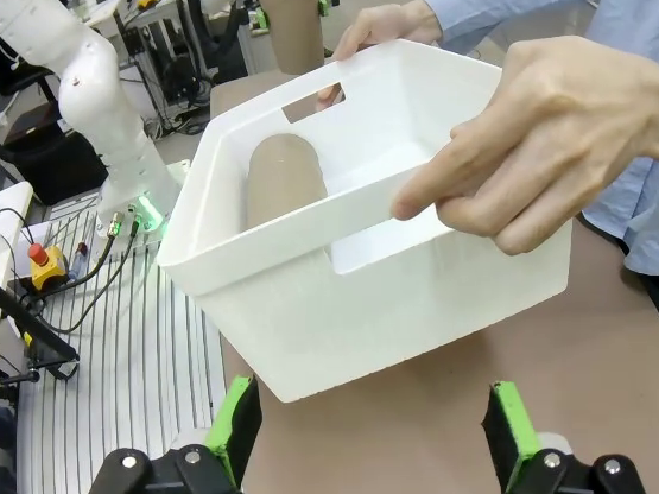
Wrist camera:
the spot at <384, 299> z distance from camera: 26.4cm
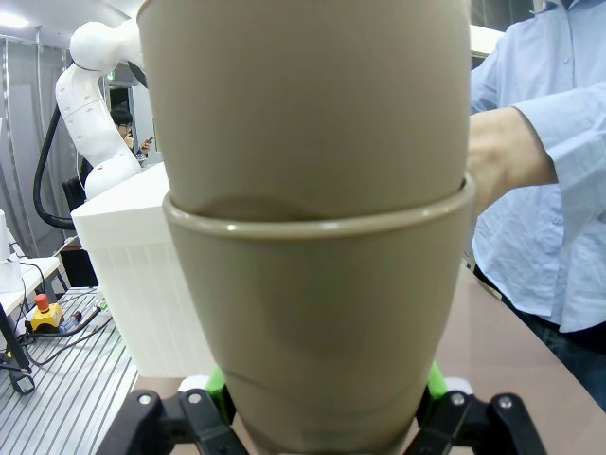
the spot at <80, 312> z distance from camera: 78.0cm
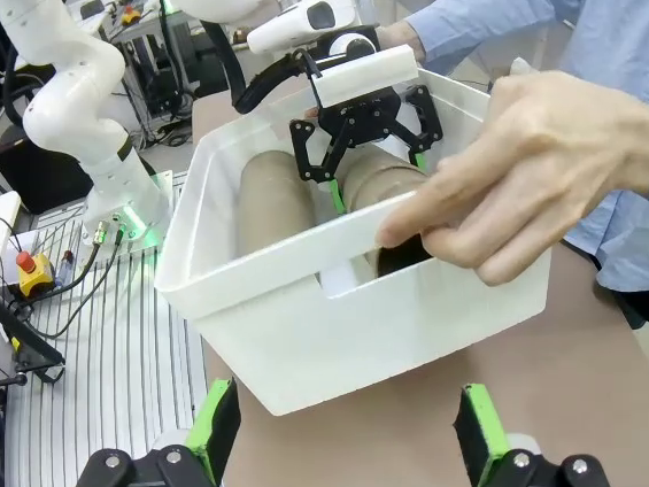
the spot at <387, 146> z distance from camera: 41.2cm
